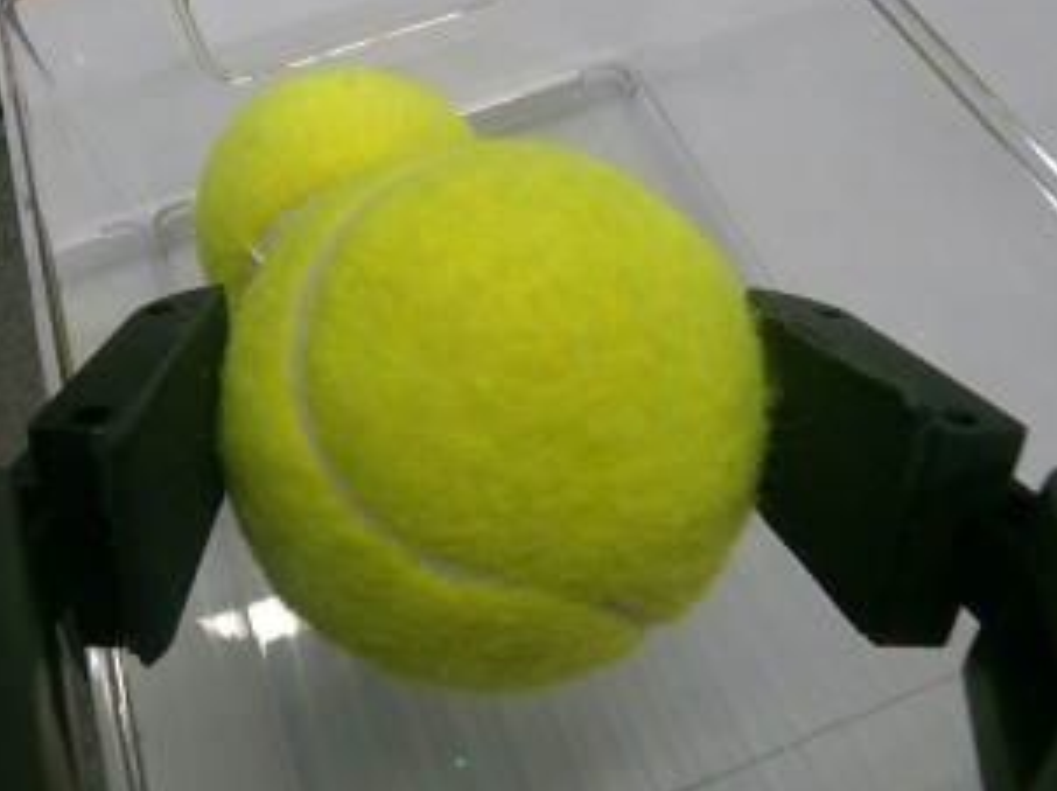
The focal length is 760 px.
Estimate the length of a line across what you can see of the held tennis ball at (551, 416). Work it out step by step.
Physical span ≈ 6.8 cm
Endpoints: (222, 416), (764, 416)
Span in pixels = 764 - 222 = 542 px
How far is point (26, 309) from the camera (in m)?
1.017
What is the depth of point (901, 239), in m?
0.201
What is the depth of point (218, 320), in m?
0.104
